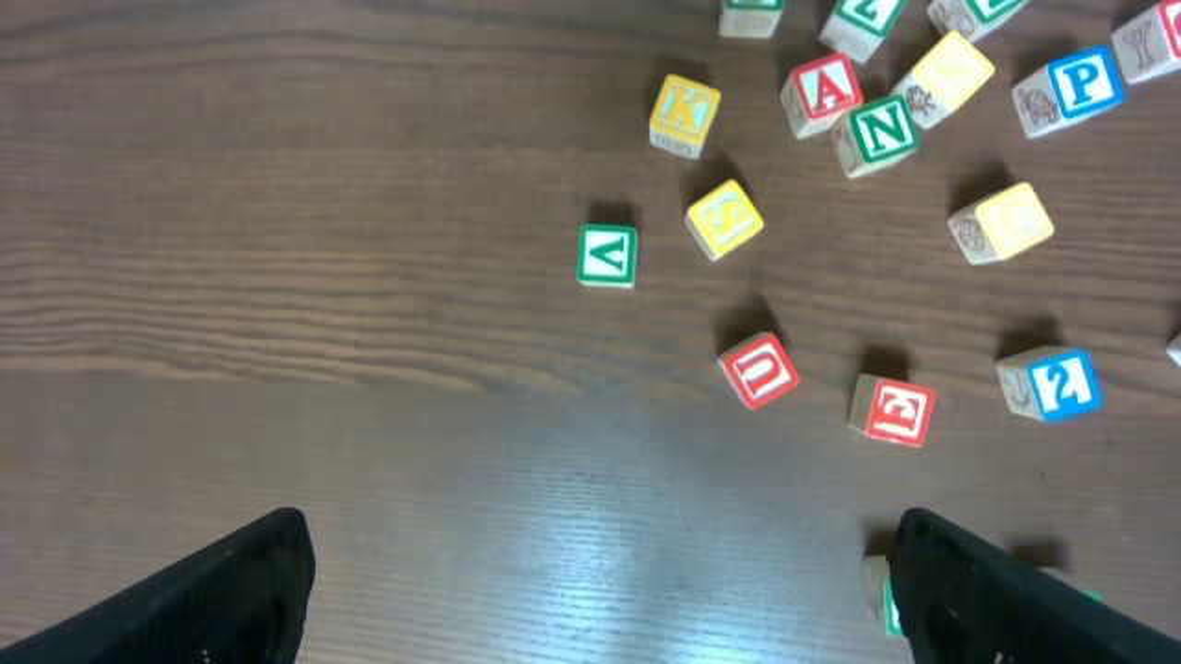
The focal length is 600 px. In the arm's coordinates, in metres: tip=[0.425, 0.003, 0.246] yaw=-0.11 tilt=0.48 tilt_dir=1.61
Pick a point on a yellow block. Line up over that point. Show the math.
Yellow block: at (953, 71)
Going straight down, the gripper lands at: (628, 400)
Error right in the image ≈ 0.164 m
Error up in the image ≈ 0.172 m
Image right, in the arm's axes = (cos(yaw), sin(yaw)) = (cos(-0.11), sin(-0.11)) = (0.994, -0.110)
Image up, in the arm's axes = (-sin(yaw), cos(yaw)) = (0.110, 0.994)
Move = error right * image right + error up * image up = 0.164 * (0.994, -0.110) + 0.172 * (0.110, 0.994) = (0.182, 0.153) m
New position = tip + move = (0.425, 0.003) + (0.182, 0.153) = (0.607, 0.156) m
Length of the move = sqrt(0.182^2 + 0.153^2) = 0.238 m
Lined up before the move (within 0.02 m)? 0.238 >= 0.02, so no
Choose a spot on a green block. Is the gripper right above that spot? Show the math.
Green block: at (609, 242)
Going straight down, the gripper lands at: (628, 400)
Error right in the image ≈ -0.010 m
Error up in the image ≈ 0.086 m
Image right, in the arm's axes = (cos(yaw), sin(yaw)) = (cos(-0.11), sin(-0.11)) = (0.994, -0.110)
Image up, in the arm's axes = (-sin(yaw), cos(yaw)) = (0.110, 0.994)
Move = error right * image right + error up * image up = -0.010 * (0.994, -0.110) + 0.086 * (0.110, 0.994) = (0.000, 0.087) m
New position = tip + move = (0.425, 0.003) + (0.000, 0.087) = (0.425, 0.090) m
Length of the move = sqrt(0.000^2 + 0.087^2) = 0.087 m
Lined up (within 0.02 m)? 0.087 >= 0.02, so no
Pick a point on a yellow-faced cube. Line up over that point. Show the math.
Yellow-faced cube: at (724, 220)
Going straight down, the gripper lands at: (628, 400)
Error right in the image ≈ 0.050 m
Error up in the image ≈ 0.097 m
Image right, in the arm's axes = (cos(yaw), sin(yaw)) = (cos(-0.11), sin(-0.11)) = (0.994, -0.110)
Image up, in the arm's axes = (-sin(yaw), cos(yaw)) = (0.110, 0.994)
Move = error right * image right + error up * image up = 0.050 * (0.994, -0.110) + 0.097 * (0.110, 0.994) = (0.060, 0.091) m
New position = tip + move = (0.425, 0.003) + (0.060, 0.091) = (0.485, 0.094) m
Length of the move = sqrt(0.060^2 + 0.091^2) = 0.109 m
Lined up before the move (within 0.02 m)? 0.109 >= 0.02, so no
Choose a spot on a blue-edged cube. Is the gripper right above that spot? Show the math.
Blue-edged cube: at (1047, 377)
Going straight down, the gripper lands at: (628, 400)
Error right in the image ≈ 0.210 m
Error up in the image ≈ 0.017 m
Image right, in the arm's axes = (cos(yaw), sin(yaw)) = (cos(-0.11), sin(-0.11)) = (0.994, -0.110)
Image up, in the arm's axes = (-sin(yaw), cos(yaw)) = (0.110, 0.994)
Move = error right * image right + error up * image up = 0.210 * (0.994, -0.110) + 0.017 * (0.110, 0.994) = (0.211, -0.006) m
New position = tip + move = (0.425, 0.003) + (0.211, -0.006) = (0.636, -0.003) m
Length of the move = sqrt(0.211^2 + (-0.006)^2) = 0.211 m
Lined up (within 0.02 m)? 0.211 >= 0.02, so no
